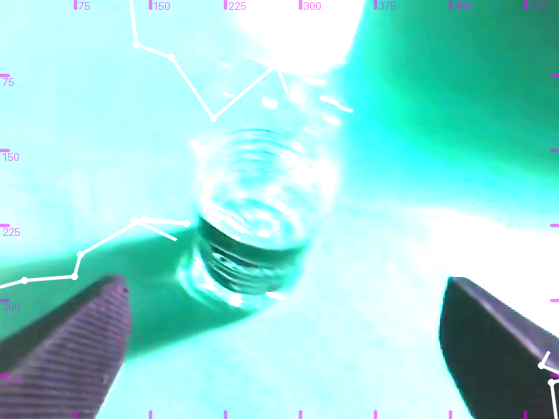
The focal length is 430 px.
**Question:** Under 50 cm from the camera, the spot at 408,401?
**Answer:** Yes

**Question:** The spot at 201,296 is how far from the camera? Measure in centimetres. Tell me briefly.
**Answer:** Close to 24.1 cm.

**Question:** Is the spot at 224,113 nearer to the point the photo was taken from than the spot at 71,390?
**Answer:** No

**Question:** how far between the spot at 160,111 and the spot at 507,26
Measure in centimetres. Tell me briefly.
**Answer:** About 36.7 cm.

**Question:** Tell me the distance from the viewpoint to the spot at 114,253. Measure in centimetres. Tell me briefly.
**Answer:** 24.8 cm or so.

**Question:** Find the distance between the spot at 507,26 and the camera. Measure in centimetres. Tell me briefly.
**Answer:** The spot at 507,26 sits about 44.9 cm away.

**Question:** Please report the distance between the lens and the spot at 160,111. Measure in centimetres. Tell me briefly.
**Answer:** I'd estimate 31.5 cm.

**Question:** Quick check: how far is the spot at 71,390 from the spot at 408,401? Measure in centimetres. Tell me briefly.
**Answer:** 18.8 cm

